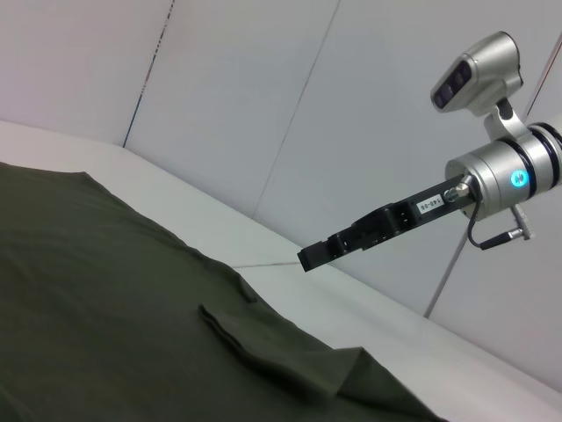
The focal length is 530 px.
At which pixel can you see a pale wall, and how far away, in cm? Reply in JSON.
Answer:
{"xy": [264, 105], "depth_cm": 105.1}

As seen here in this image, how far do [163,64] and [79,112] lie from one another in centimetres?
20.7

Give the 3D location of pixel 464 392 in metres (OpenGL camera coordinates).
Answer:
(0.217, -0.203, -0.616)

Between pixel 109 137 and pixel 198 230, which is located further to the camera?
pixel 109 137

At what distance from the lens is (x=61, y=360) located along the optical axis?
1.196 feet

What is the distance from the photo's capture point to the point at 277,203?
1032 millimetres

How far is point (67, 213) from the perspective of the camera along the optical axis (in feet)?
2.101

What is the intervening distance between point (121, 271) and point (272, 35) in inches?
25.96

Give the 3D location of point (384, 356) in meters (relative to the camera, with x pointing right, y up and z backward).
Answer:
(0.127, -0.165, -0.627)

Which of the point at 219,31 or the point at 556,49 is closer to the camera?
the point at 556,49

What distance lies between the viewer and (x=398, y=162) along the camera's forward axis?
909mm

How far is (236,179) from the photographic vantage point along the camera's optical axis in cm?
108.0

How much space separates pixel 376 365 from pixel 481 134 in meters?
0.471

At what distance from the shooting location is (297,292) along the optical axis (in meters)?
0.732

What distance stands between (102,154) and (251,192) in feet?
0.988

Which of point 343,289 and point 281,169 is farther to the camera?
point 281,169

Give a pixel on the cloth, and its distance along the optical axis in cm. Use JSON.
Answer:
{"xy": [106, 291], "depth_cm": 48.7}

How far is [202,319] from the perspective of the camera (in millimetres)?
511

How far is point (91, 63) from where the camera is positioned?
1076mm
